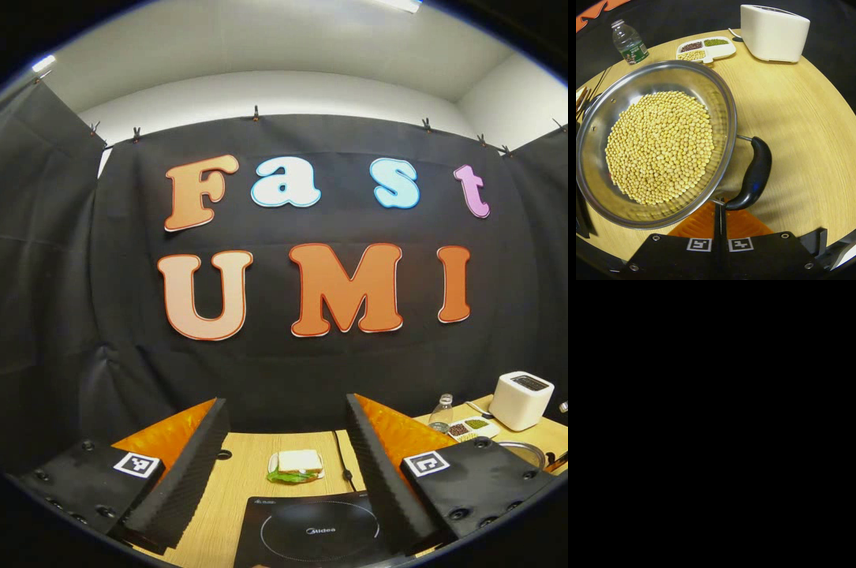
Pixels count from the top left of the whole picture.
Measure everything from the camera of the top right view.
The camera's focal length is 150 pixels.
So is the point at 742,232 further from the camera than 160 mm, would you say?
no
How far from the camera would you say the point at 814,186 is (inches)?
roughly 5.9 in
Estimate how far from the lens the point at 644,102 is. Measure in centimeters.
roughly 21.6 cm
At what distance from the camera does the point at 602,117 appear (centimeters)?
roughly 19.5 cm
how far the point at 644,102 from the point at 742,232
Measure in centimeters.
roughly 24.7 cm
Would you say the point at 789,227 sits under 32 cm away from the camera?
yes
